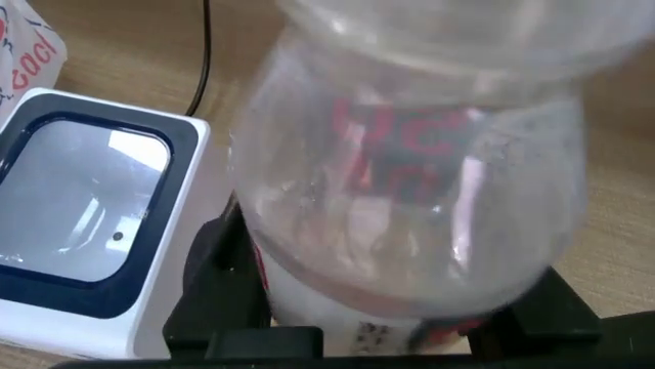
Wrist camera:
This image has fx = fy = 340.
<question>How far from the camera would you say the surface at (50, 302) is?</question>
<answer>Somewhere near 13.1 centimeters.</answer>
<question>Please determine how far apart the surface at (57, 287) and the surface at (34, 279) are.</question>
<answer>That's roughly 1.2 centimeters.</answer>
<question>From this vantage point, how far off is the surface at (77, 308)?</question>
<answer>About 13.0 centimeters from the camera.</answer>
